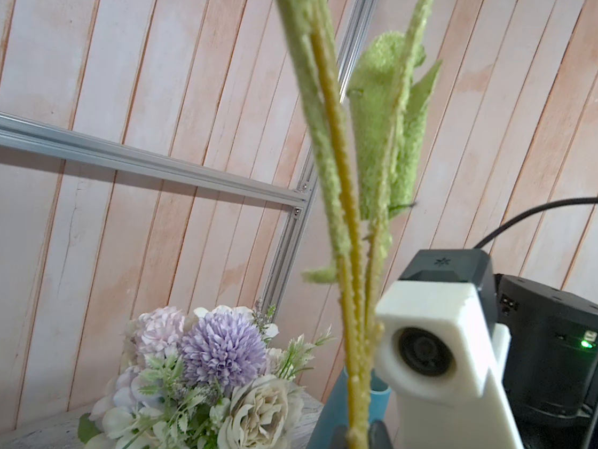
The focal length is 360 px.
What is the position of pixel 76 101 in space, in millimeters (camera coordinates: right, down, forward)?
(-277, -147, 520)

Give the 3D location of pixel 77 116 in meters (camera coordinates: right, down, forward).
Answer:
(-0.279, -0.130, 0.524)

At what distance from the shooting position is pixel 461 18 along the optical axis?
0.73m

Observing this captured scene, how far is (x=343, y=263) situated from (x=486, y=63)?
0.80 meters

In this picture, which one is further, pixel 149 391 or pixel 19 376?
pixel 19 376

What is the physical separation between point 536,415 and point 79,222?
0.59m

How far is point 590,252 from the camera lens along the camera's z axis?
58.1 cm

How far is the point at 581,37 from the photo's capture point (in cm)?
60.8

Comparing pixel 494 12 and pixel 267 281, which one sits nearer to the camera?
pixel 494 12

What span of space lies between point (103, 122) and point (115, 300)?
0.27 metres

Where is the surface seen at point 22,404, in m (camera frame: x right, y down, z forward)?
(-0.383, 0.240, 0.574)

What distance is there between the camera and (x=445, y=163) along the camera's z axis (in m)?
0.74

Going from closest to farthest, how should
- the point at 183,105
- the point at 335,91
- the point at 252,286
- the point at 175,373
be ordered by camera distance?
the point at 335,91
the point at 175,373
the point at 183,105
the point at 252,286

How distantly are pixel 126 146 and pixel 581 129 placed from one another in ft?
2.51

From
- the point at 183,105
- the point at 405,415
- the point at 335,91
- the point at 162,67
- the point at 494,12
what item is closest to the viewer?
the point at 335,91

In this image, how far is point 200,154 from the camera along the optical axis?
0.68 m

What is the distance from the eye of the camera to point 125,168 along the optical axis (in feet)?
1.76

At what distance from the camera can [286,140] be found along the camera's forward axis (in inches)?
32.75

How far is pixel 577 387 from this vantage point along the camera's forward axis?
0.15 m

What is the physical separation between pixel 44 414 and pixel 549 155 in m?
0.94

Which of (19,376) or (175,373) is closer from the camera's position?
(175,373)

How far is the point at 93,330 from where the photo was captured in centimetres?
62.6

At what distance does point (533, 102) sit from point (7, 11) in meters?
0.80
